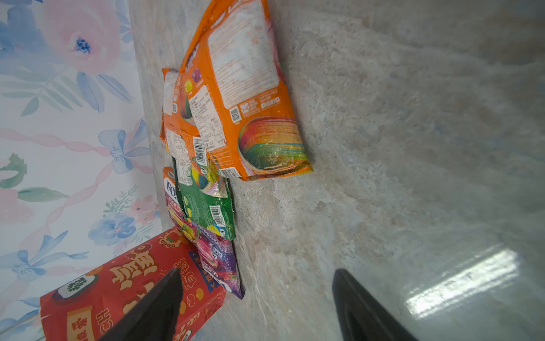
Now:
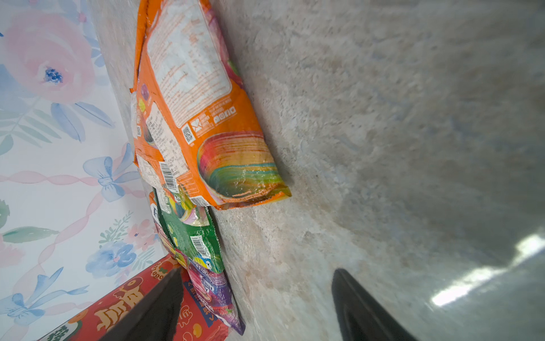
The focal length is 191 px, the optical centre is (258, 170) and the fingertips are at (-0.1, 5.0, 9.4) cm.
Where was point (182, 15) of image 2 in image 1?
[248, 21]
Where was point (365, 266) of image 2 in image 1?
[363, 227]
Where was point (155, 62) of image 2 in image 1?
[215, 53]
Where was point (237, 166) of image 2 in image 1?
[274, 143]
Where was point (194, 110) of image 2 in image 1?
[245, 96]
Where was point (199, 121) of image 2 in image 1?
[248, 105]
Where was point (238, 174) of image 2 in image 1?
[274, 150]
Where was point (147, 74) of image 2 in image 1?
[203, 61]
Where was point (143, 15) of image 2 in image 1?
[209, 14]
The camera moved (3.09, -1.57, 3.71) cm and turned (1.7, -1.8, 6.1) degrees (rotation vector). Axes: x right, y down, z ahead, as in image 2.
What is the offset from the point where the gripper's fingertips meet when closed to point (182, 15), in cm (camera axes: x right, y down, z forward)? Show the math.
Match in image 1: (248, 21)
Lens distortion: small
Corrected for the turn = (248, 21) rotated by (-1.7, 1.8, -6.1) degrees = (239, 32)
Parallax in x = 239 - 182 = 57 px
Pixels from centre = 239 - 258 = -19 px
Depth = (focal length * move right - pixels from centre * move ahead) / parallax = (191 * 3.09 - (-19) * 3.71) / 57 = (590.19 - (-70.49)) / 57 = 660.68 / 57 = 11.6 cm
Right of the camera: about -4.5 cm
Down from the camera: about -8.8 cm
Offset = (right, down, depth) - fingertips = (-4.5, -8.8, 11.6) - (-0.1, 5.0, 9.4) = (-4.4, -13.8, 2.2) cm
If I closed now, would that point be between the fingertips? no
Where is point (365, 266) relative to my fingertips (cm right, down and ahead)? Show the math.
Match in image 1: (363, 227)
Lens distortion: small
Corrected for the turn = (363, 227) rotated by (-1.7, 1.8, -6.1) degrees = (378, 222)
Parallax in y = 222 - 266 = -44 px
Pixels from centre = 222 - 170 = 52 px
Depth = (focal length * move down - pixels from centre * move ahead) / parallax = (191 * (-1.57) - 52 * 3.71) / (-44) = (-299.87 - 192.92) / (-44) = -492.79 / (-44) = 11.2 cm
Right of the camera: about 6.3 cm
Down from the camera: about 5.3 cm
Offset = (right, down, depth) - fingertips = (6.3, 5.3, 11.2) - (-0.1, 5.0, 9.4) = (6.4, 0.3, 1.8) cm
If I closed now, would that point be between the fingertips? no
